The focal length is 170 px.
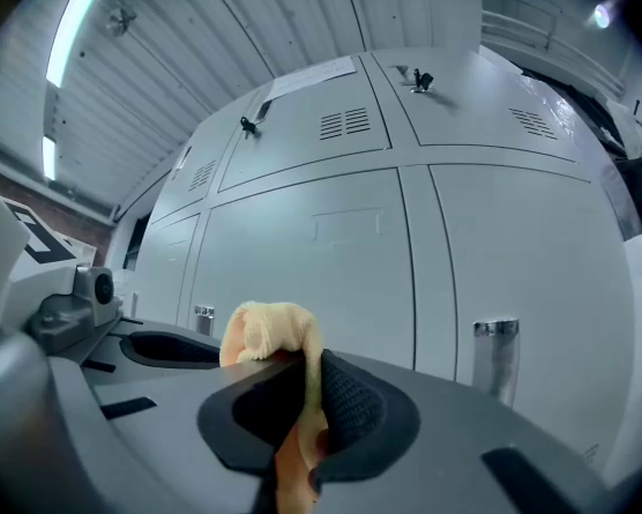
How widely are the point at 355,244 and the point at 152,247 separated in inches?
16.68

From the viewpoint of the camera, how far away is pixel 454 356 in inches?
3.83

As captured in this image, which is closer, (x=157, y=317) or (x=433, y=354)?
(x=433, y=354)

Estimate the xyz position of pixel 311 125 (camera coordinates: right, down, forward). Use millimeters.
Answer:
(-13, -197, 227)

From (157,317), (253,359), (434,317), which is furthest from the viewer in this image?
(157,317)

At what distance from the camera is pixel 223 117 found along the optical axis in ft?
1.291

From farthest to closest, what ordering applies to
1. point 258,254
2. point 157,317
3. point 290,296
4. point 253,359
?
point 157,317, point 258,254, point 290,296, point 253,359

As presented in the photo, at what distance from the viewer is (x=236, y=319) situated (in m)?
0.097

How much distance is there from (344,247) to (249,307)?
0.091m

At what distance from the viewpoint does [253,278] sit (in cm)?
17.2

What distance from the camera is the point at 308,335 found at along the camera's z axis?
0.101 metres

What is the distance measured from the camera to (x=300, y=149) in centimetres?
21.3

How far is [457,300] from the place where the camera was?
108 mm

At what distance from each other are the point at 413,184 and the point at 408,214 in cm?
3.4

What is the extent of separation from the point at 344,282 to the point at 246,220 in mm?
143

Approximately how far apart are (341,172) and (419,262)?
0.395 feet

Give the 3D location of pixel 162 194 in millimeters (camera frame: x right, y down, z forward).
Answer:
(-443, -180, 371)

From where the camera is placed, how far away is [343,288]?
5.51 inches

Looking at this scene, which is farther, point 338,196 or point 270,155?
point 270,155

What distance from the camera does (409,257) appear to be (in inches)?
5.12

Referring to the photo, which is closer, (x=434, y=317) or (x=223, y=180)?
(x=434, y=317)

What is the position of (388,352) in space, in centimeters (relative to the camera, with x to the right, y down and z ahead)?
(5.0, 7.0, 11.4)

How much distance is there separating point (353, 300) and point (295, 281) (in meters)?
0.056
